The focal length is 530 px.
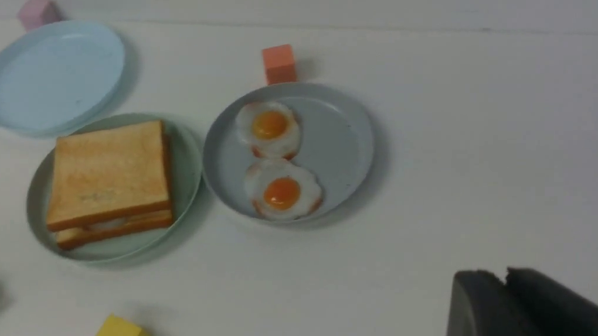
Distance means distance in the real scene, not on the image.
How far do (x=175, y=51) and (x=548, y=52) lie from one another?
1.511 feet

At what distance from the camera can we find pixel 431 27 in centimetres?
68.2

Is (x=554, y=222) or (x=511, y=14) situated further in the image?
(x=511, y=14)

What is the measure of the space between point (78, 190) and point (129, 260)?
8.6 centimetres

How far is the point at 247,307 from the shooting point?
1.627 ft

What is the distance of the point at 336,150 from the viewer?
1.926ft

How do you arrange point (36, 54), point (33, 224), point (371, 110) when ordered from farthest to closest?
point (36, 54) > point (371, 110) > point (33, 224)

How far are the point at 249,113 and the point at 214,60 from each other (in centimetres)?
11.4

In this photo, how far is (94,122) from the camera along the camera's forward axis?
613 millimetres

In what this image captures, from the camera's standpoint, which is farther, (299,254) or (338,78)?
(338,78)

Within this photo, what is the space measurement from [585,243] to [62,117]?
58.8 centimetres

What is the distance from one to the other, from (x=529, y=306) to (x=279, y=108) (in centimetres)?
53.8

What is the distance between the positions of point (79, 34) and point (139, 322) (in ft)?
1.390

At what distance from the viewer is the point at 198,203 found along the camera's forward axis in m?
0.565

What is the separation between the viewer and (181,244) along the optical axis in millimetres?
539

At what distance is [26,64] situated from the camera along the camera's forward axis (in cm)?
70.1

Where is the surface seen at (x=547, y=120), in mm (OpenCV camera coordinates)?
(269, -51, 590)

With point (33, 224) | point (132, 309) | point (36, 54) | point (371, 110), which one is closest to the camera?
point (132, 309)

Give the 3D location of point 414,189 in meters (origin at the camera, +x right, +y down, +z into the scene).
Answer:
(0.119, 0.023, 0.555)

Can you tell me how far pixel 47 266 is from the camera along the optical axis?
21.11 inches

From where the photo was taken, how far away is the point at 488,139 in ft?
1.915

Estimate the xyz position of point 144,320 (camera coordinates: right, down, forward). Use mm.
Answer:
(-146, 144, 496)

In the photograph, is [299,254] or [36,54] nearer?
[299,254]
